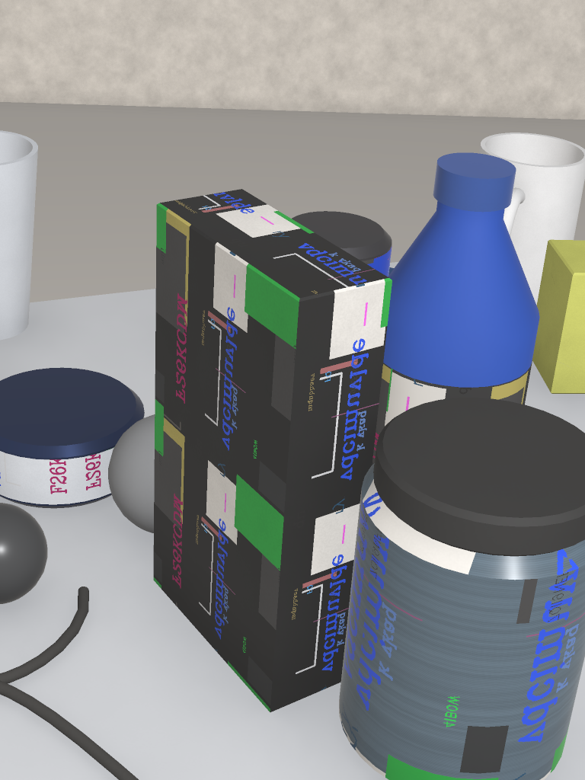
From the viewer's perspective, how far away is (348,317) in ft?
1.351

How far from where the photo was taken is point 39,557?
51.7 centimetres

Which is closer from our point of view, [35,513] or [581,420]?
[35,513]

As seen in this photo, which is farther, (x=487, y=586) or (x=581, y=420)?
(x=581, y=420)

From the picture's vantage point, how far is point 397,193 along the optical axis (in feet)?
10.518

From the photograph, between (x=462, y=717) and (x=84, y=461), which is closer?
(x=462, y=717)

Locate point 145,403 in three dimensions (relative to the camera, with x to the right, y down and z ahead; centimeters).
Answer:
(-8.1, 0.7, 68.6)

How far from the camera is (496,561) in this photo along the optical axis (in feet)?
1.294

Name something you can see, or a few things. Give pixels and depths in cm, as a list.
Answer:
- can [61, 435]: 58.5 cm

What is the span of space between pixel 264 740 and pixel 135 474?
13.7 cm

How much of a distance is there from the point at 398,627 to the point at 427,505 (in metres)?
0.049

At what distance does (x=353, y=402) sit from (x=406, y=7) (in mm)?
3449

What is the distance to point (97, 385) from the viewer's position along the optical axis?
629 millimetres

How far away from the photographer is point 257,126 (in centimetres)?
362.7

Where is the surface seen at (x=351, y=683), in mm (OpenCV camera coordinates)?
(22, 107, 454)

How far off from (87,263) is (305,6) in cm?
136.0

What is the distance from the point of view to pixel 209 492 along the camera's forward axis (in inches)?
18.99

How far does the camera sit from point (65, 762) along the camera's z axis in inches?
17.87
